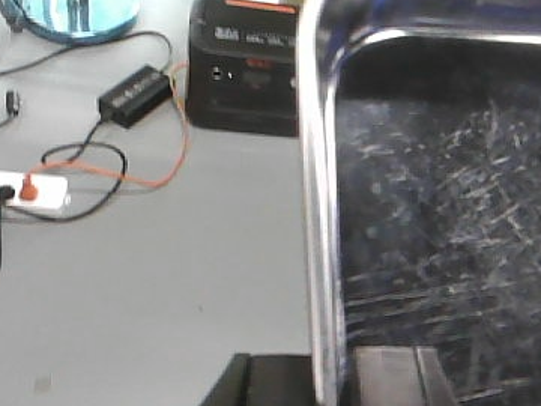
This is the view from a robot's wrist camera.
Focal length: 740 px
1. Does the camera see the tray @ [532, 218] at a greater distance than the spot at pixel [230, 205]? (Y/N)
N
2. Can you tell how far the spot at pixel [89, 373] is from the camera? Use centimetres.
135 centimetres
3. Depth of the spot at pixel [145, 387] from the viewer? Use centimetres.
134 centimetres
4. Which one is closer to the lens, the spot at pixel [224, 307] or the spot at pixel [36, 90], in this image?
the spot at pixel [224, 307]
